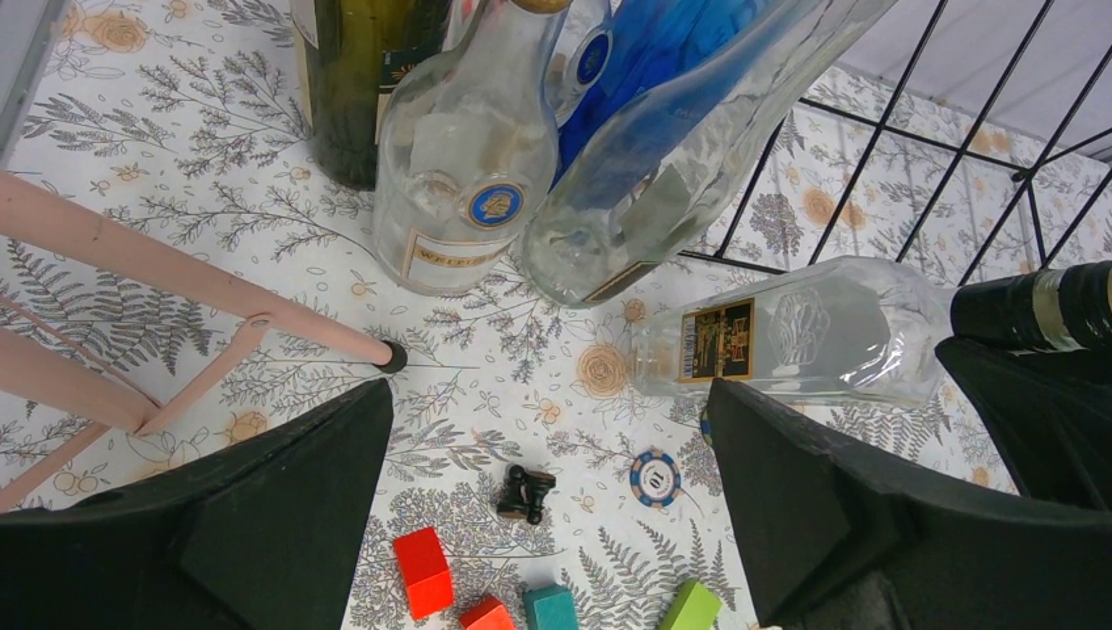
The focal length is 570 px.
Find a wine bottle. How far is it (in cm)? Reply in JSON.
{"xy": [651, 183], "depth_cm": 27.7}
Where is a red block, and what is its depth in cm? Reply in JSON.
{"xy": [426, 576], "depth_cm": 32.1}
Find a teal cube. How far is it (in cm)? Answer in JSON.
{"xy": [550, 603], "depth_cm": 33.8}
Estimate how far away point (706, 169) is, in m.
0.255
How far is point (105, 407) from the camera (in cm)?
24.7
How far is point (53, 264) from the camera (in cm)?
31.8
